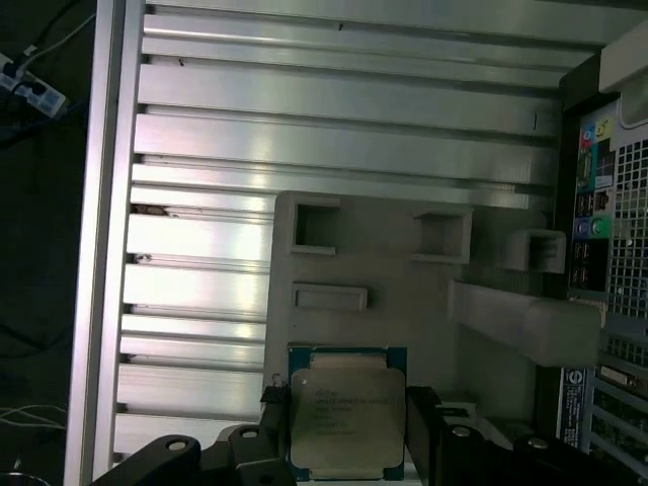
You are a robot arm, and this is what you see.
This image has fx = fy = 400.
the surface at (29, 94) ↔ the surface at (46, 425) distance:
36 inches.
the cpu seen at (346, 430) distance from viewpoint:
6 inches.
distance camera to the surface at (24, 218):
44 inches.
depth reading for the surface at (384, 246):
12 inches.
excess range of the surface at (29, 94) relative to the surface at (90, 180):
30 inches.
larger camera distance the surface at (46, 425) or the surface at (546, 412):
The surface at (46, 425).
the surface at (544, 374) distance to camera:
12 inches.
the cpu seen at (346, 430) to the surface at (90, 180) dist:
11 inches.
